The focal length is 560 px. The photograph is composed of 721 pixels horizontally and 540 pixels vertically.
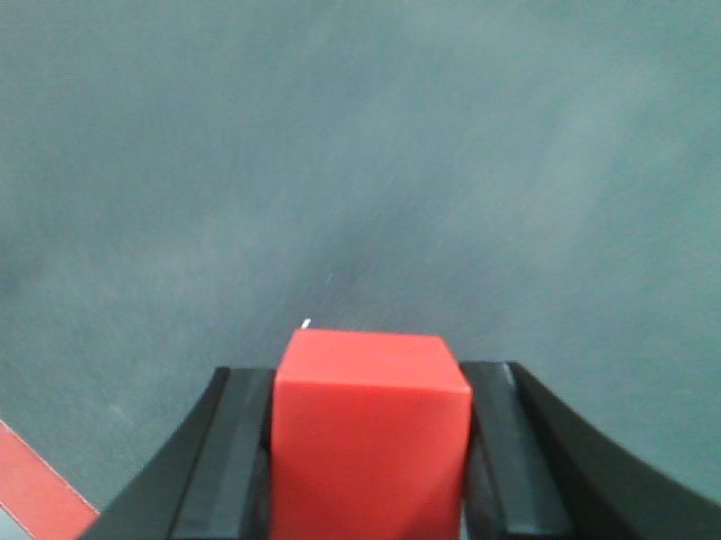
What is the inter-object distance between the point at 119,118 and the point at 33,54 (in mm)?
108

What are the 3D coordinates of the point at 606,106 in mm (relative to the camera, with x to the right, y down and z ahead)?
(196, -116, 447)

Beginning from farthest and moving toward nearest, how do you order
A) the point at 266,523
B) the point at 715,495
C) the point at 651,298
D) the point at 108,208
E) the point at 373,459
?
the point at 108,208
the point at 651,298
the point at 715,495
the point at 373,459
the point at 266,523

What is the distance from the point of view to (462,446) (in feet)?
0.33

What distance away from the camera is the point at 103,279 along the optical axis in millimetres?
373

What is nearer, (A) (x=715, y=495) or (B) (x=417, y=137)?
(A) (x=715, y=495)

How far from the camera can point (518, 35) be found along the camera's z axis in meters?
0.48

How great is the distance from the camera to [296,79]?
1.503 ft

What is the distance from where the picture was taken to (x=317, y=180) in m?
0.41

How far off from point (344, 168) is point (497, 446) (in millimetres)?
343

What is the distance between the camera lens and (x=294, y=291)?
14.57 inches

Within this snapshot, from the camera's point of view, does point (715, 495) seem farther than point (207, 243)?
No

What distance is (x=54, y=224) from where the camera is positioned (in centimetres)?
39.2

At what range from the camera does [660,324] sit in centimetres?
36.1

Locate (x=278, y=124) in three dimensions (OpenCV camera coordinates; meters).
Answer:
(-0.063, -0.100, 0.436)

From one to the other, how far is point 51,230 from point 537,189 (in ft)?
1.14

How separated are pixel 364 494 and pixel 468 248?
0.986 ft

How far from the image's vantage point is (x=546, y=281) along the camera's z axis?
1.228ft

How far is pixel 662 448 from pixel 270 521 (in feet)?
1.06

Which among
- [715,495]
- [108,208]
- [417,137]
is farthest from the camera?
[417,137]

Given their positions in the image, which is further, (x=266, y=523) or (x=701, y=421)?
(x=701, y=421)

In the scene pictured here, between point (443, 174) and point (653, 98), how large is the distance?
0.620ft

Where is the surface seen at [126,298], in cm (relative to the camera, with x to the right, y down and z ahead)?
(-15.3, 3.1, 36.7)
